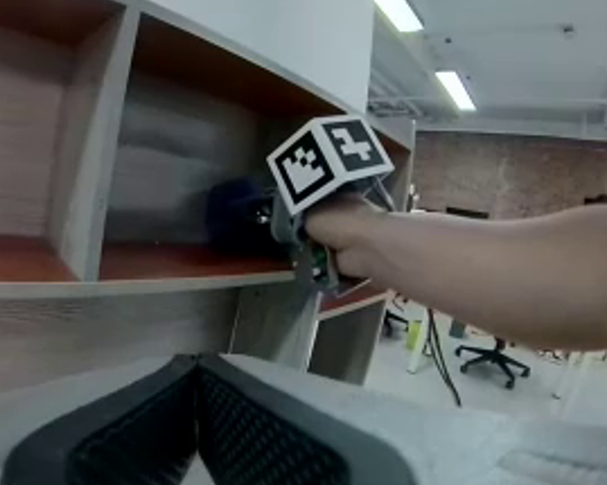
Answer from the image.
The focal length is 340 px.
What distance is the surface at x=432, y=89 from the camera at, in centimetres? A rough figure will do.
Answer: 433 centimetres
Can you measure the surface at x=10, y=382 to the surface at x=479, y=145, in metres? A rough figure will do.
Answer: 5.81 metres
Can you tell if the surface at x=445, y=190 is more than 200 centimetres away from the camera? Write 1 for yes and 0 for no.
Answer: 1
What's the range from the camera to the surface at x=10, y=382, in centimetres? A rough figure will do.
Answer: 28 centimetres
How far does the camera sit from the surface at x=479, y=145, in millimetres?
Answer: 5011 millimetres
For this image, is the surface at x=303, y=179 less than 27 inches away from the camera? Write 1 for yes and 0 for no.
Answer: 1
